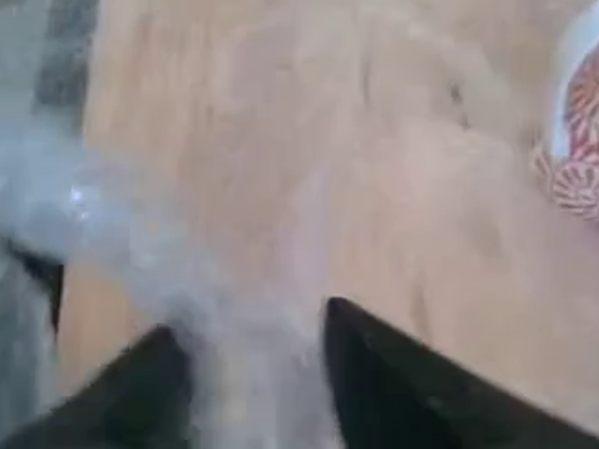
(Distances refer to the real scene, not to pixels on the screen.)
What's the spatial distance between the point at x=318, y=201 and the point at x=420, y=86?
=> About 9.2 centimetres.
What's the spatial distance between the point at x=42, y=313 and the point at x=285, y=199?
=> About 9.9 centimetres.
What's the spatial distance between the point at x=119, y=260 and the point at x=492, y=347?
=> About 14.2 centimetres.
